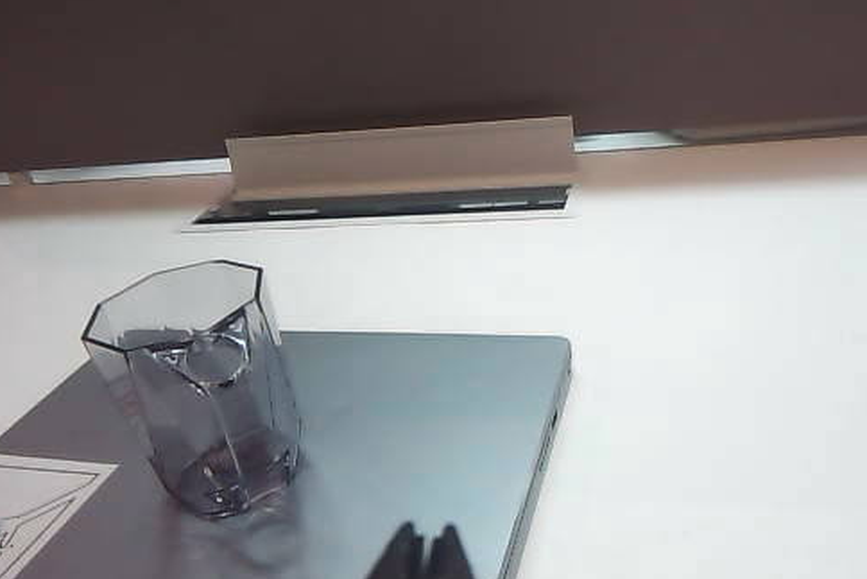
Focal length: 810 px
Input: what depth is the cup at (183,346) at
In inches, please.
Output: ~13.5 in
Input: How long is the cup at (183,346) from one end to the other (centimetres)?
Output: ~12.2 cm
